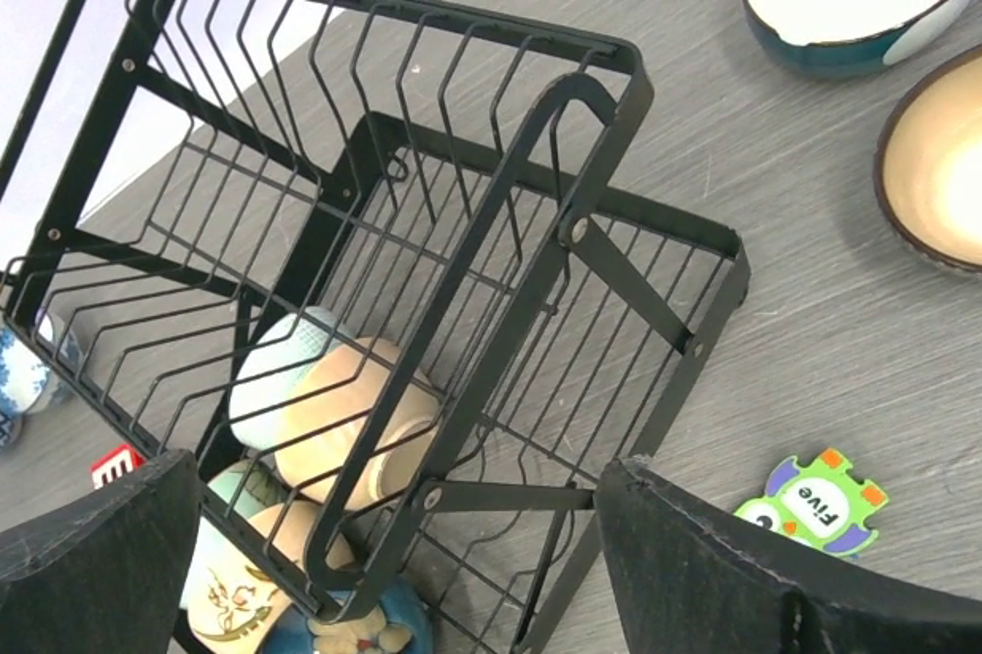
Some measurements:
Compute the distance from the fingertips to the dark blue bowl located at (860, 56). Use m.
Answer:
0.359m
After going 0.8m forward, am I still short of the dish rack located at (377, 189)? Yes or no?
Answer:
No
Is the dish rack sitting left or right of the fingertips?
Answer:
Left
